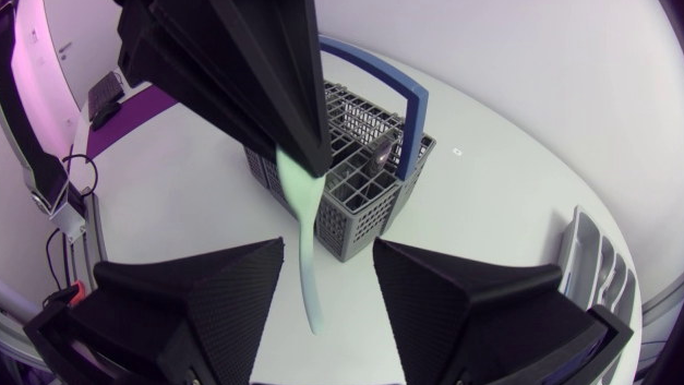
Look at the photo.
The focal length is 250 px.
What is the distance between the surface at (397, 252) and the surface at (382, 116), measured point to point?

240 millimeters

What is the distance between the surface at (286, 167) and the surface at (366, 62), measured point to point?

145 millimeters

What is the distance between the surface at (505, 101) and the surface at (451, 267), measured point to point?

670 millimeters

nearer the camera? the surface at (382, 116) or the surface at (268, 77)

the surface at (268, 77)

Report the depth value at the surface at (397, 252).

95 millimeters

Estimate the distance between the camera and the surface at (286, 167).

79 millimeters

Is the surface at (366, 62) out past 90 millimeters from the camera? Answer yes or no.

yes

From where the camera stands, is the surface at (505, 101) or the surface at (451, 267) closer?

the surface at (451, 267)

